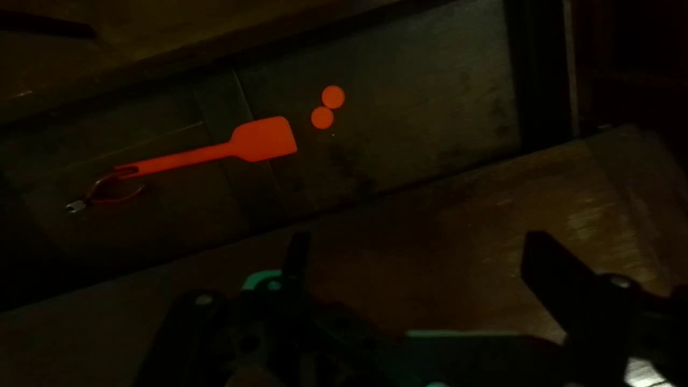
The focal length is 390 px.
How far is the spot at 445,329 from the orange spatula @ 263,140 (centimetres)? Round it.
Around 35 cm
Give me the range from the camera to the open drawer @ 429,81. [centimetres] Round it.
Around 56 cm
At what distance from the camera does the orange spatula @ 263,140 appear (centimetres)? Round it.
Around 57 cm
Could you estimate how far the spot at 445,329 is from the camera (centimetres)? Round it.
Around 42 cm
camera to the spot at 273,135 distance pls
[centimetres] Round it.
Around 57 cm
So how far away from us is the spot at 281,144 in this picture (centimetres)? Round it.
Around 58 cm
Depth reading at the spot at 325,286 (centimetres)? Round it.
Around 45 cm
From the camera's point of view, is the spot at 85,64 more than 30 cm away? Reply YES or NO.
YES
